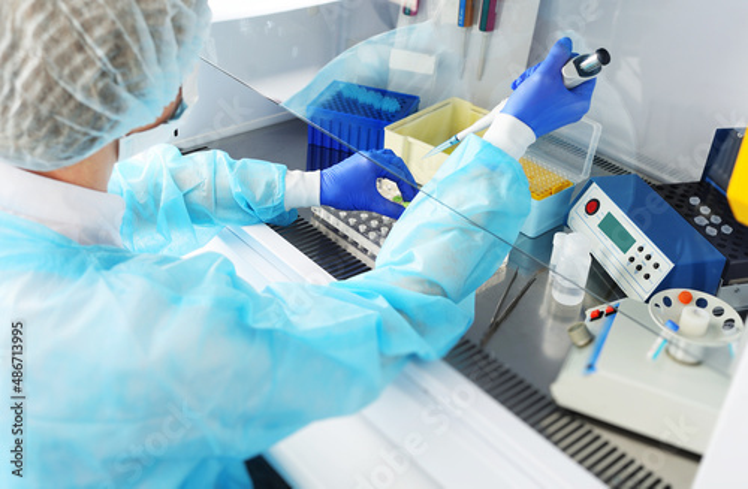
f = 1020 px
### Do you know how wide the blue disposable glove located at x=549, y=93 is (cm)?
About 9.8 cm

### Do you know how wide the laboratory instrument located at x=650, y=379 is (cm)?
About 17.3 cm

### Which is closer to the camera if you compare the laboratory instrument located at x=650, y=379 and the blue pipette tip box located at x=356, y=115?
The laboratory instrument

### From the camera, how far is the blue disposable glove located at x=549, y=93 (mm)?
About 1031 mm

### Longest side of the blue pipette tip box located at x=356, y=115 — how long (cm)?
About 12.3 cm

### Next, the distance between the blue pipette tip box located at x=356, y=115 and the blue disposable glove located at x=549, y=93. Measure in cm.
About 21.6 cm

